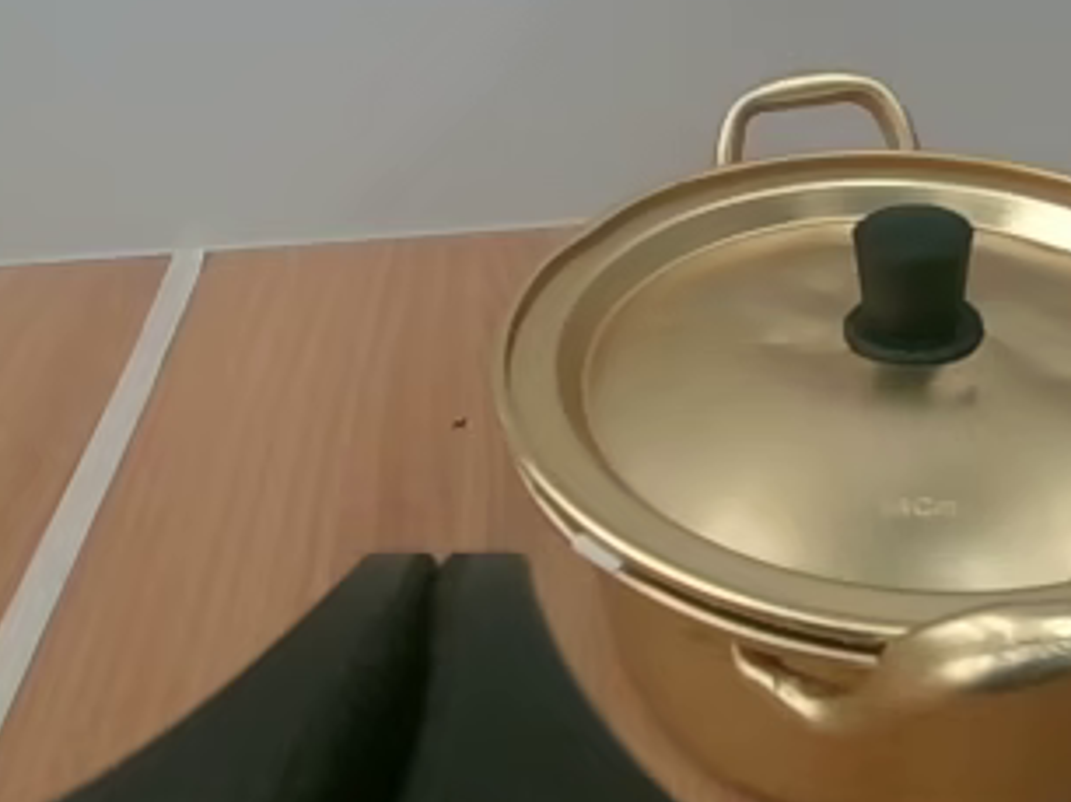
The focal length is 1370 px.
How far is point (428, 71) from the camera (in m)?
0.466
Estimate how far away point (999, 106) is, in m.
0.475
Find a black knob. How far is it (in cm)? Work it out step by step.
Pixel: (915, 285)
Edge pixels: (913, 204), (913, 365)
Apparent span = 365 - 204 = 161 px
True span ~ 3.2 cm
Distance = focal length * true span / apparent span = 1370 * 3.2 / 161 = 27.2 cm
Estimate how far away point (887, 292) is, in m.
0.267
